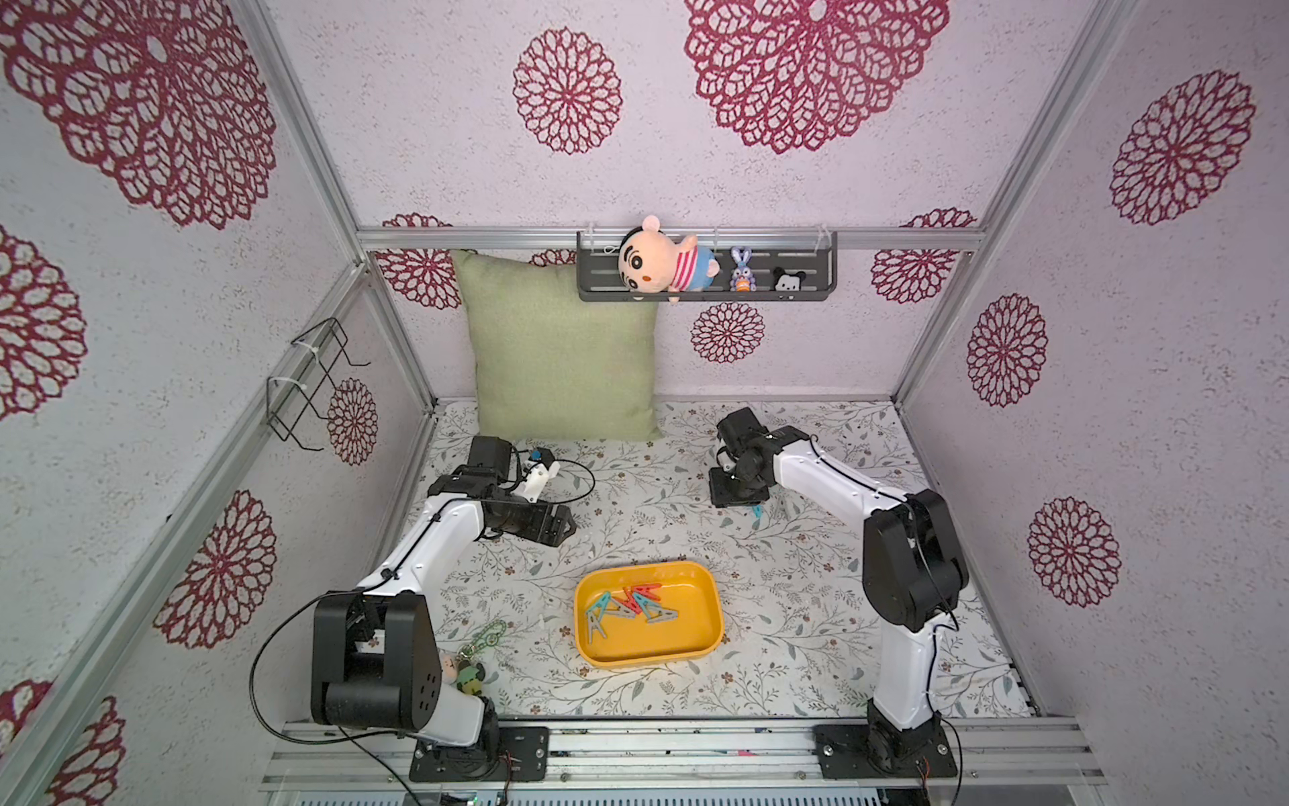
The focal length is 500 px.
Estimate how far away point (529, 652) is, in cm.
85.5
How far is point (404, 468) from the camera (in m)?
1.176
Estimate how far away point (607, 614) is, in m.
0.890
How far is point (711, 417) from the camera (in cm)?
121.5
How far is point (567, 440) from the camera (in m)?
1.159
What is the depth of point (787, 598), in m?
0.920
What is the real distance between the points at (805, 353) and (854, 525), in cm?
70.4
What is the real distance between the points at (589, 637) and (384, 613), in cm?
45.4
